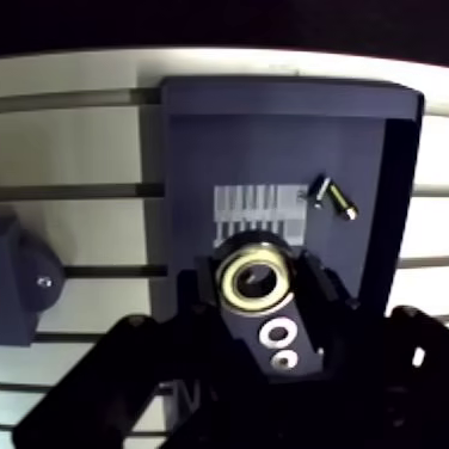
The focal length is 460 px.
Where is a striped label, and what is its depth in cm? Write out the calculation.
Location: (251, 211)
Opposite edges: (214, 216), (306, 214)
Size in pixels = √((306 - 214)² + (216 - 214)²) = 92 px
Actual size ≈ 5.0 cm
Distance = focal length · actual size / size in pixels = 460 · 5.0 / 92 = 25.0 cm
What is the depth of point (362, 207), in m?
0.240
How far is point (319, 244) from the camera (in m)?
0.249
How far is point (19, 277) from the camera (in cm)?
24.1
